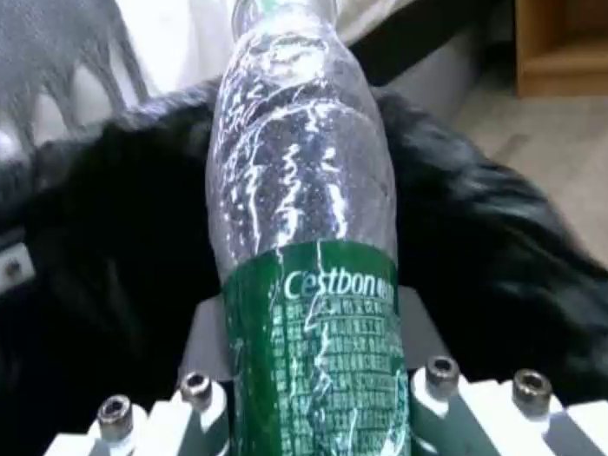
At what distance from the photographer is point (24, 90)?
47.3cm

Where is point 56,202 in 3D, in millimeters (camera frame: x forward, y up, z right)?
(171, 8, -104)

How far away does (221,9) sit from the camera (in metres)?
0.623

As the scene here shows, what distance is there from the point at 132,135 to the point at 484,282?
0.146 meters

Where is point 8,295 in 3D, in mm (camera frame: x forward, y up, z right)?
(160, -20, -117)

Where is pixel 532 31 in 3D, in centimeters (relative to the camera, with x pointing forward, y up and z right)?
(124.5, 40.7, 63.0)

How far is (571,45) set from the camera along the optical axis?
1.269 m

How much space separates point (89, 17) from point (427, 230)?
49.5cm

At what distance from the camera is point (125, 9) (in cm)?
52.8

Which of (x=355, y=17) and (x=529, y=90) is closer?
(x=355, y=17)

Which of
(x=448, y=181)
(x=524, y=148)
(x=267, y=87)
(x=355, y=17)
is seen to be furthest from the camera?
(x=524, y=148)

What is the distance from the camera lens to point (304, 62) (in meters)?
0.112

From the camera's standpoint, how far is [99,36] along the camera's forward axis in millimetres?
512

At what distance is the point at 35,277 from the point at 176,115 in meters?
0.078

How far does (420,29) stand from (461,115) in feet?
1.020

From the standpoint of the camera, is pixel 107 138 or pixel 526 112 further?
pixel 526 112

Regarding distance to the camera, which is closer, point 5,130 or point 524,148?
point 5,130

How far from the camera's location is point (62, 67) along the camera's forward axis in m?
0.494

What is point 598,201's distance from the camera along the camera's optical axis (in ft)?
2.679

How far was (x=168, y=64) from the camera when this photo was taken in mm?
567

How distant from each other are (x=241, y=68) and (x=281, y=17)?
0.058 feet

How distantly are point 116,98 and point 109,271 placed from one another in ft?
1.294

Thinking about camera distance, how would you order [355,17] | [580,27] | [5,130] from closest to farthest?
[5,130] < [355,17] < [580,27]
